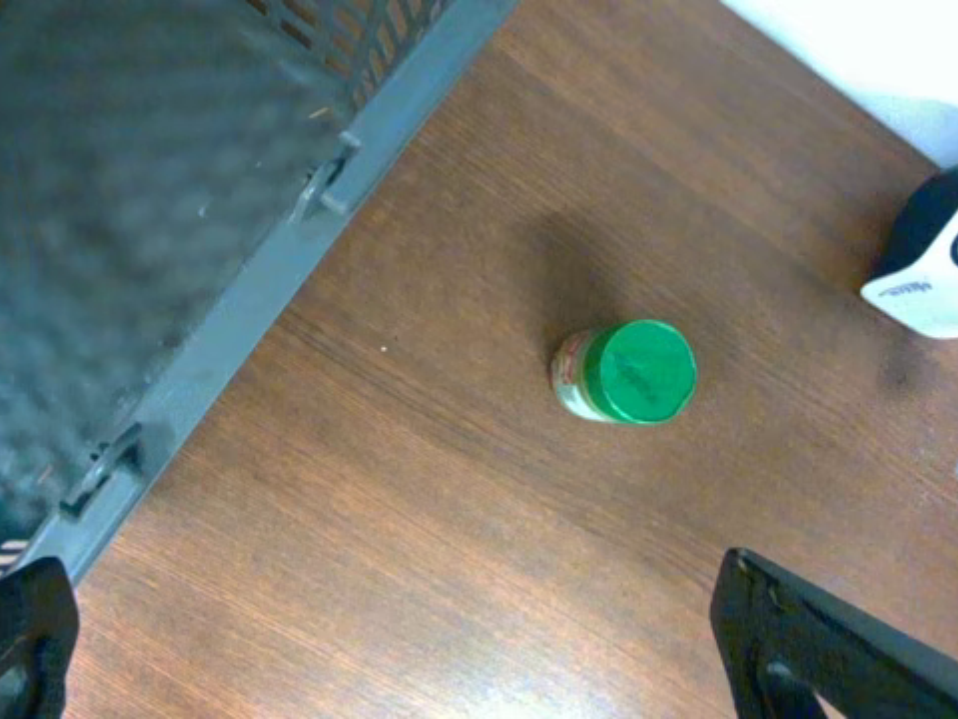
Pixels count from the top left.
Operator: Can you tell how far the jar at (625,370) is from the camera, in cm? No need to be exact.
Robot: ~41 centimeters.
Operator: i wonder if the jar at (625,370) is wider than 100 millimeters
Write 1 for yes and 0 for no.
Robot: 0
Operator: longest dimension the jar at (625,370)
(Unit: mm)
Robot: ~95 millimeters.
